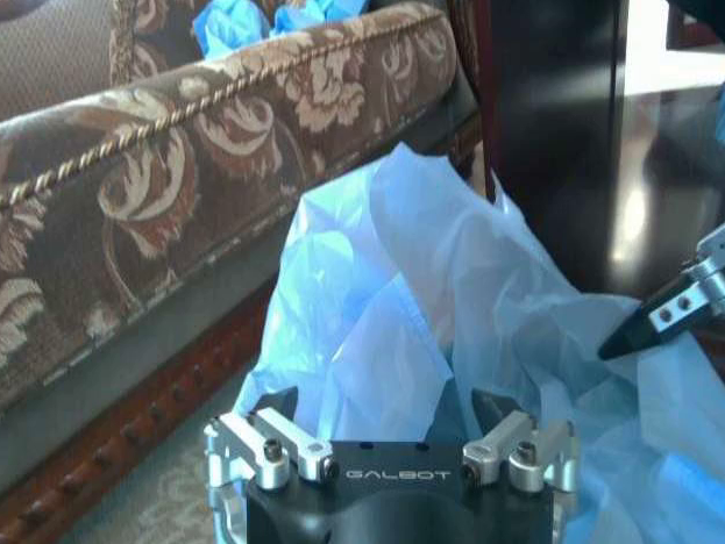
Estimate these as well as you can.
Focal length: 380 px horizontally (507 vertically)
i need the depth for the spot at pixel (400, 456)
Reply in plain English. The spot at pixel (400, 456) has a depth from the camera of 13.6 centimetres.
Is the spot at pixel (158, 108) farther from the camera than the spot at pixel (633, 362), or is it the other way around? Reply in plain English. Comparing the spot at pixel (158, 108) with the spot at pixel (633, 362), the object at greater depth is the spot at pixel (158, 108).
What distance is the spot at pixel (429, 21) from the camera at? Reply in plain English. The z-distance from the camera to the spot at pixel (429, 21) is 100.4 centimetres.
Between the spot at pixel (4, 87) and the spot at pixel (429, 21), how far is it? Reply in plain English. The 3D distance between the spot at pixel (429, 21) and the spot at pixel (4, 87) comes to 114.2 centimetres.
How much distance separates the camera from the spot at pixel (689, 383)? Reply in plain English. The image puts the spot at pixel (689, 383) at a depth of 21.1 centimetres.
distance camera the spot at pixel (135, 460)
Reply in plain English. From where the picture was taken, the spot at pixel (135, 460) is about 58.9 centimetres away.
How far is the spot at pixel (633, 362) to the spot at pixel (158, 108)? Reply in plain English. The Euclidean distance from the spot at pixel (633, 362) to the spot at pixel (158, 108) measures 58.9 centimetres.
